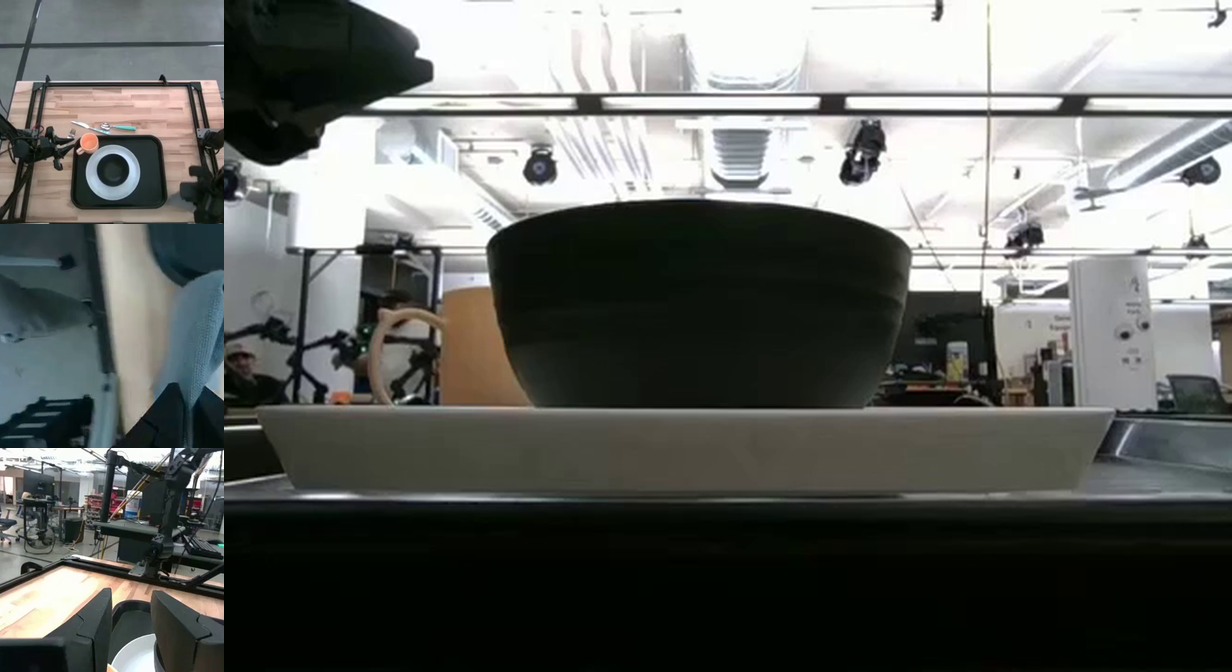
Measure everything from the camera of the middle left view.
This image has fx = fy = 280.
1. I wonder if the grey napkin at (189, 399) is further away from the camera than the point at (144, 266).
No.
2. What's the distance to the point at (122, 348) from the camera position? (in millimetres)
Close to 336 millimetres.
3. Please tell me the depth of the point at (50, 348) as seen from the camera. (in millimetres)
The point at (50, 348) sits about 1152 millimetres away.
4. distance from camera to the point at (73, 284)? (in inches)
It's 41.7 inches away.
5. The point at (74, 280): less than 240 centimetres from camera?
Yes.
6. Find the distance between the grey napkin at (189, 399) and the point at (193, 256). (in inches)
9.1 inches or so.
